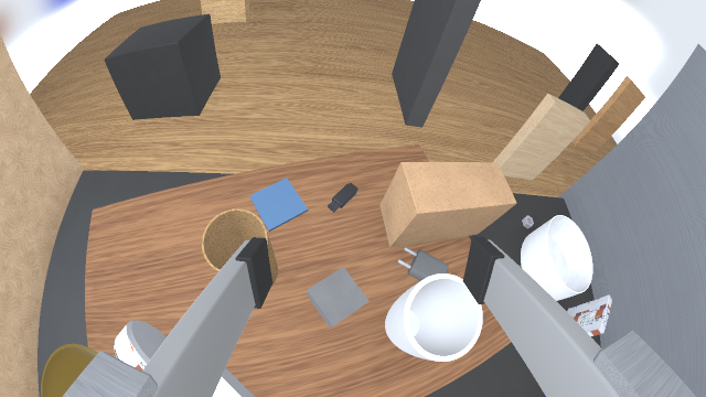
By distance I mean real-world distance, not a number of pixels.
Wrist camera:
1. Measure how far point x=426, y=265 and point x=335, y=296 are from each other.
approximately 12.3 centimetres
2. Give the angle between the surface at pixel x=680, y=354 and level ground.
approximately 90°
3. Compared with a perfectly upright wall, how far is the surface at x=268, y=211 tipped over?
approximately 90°
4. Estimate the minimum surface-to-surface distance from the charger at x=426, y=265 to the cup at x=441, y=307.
approximately 3.1 centimetres
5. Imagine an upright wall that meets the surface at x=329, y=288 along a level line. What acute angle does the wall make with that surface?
approximately 90°
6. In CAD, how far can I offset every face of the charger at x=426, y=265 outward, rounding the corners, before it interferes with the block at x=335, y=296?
approximately 6.7 centimetres
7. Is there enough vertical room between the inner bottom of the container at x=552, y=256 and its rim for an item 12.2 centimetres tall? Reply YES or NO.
NO
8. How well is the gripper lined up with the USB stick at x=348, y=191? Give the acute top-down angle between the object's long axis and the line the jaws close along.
approximately 51°
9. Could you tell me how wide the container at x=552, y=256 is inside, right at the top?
approximately 12.9 centimetres
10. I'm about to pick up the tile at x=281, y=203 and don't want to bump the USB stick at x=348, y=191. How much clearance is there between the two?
approximately 2.5 centimetres
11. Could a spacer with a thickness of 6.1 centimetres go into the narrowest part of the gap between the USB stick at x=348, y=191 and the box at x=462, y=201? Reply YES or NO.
NO
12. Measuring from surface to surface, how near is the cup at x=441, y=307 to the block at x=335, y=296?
approximately 2.3 centimetres
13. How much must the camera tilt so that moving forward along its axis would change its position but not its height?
approximately 58°
